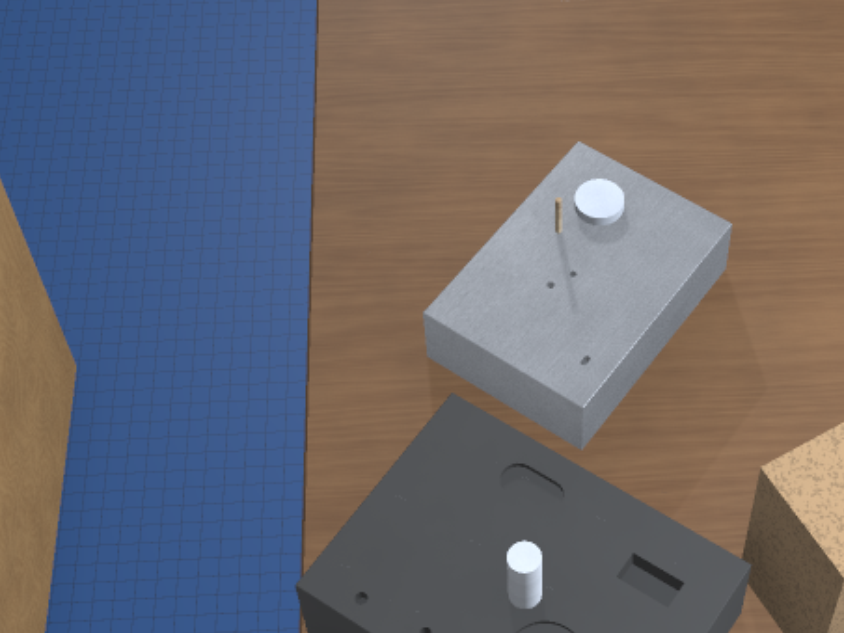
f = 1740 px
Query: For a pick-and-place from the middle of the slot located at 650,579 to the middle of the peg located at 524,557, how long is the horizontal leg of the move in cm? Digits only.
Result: 7
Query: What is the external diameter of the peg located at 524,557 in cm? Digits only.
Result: 2
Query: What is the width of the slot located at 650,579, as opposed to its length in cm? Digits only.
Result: 2
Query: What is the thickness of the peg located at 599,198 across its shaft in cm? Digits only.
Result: 3
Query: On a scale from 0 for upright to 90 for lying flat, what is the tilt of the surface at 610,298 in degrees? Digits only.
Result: 90
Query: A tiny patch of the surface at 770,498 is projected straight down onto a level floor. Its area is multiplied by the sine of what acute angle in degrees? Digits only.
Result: 1
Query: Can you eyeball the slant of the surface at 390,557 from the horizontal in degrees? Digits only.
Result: 0
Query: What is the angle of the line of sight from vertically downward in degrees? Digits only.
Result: 34
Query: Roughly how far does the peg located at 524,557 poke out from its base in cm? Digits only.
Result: 4
